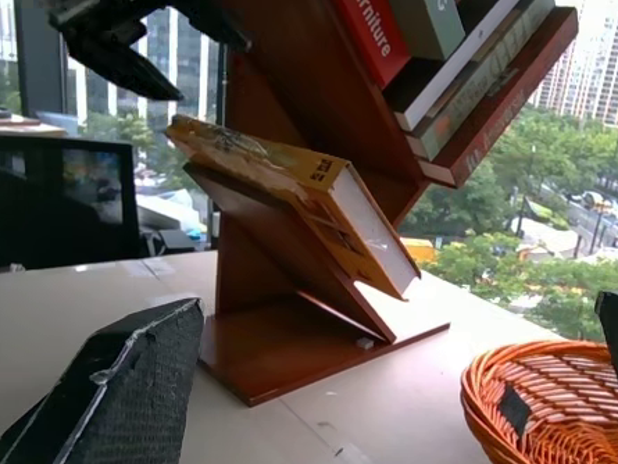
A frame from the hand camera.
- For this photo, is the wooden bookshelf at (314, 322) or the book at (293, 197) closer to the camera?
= book
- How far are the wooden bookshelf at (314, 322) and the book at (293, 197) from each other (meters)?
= 0.220
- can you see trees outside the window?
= yes, there are green trees outside.
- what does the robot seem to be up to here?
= it looks like it's putting books on or taking them off a slanted wooden rack.
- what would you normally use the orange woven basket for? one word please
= storage
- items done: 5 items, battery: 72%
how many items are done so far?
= 5 items
